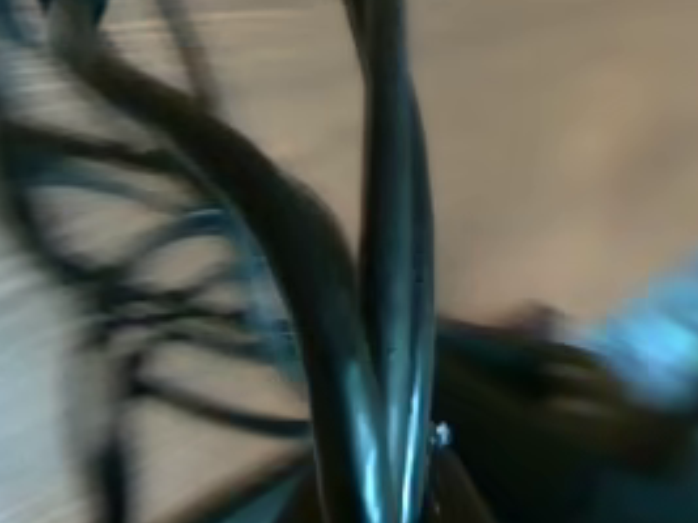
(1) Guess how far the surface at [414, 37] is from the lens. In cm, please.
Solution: Somewhere near 49.7cm.
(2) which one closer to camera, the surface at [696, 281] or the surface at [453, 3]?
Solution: the surface at [453, 3]
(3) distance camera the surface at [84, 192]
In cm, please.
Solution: About 38.5cm.
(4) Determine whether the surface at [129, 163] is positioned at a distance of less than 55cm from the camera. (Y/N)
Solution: Y
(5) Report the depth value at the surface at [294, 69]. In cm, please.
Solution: About 44.5cm.
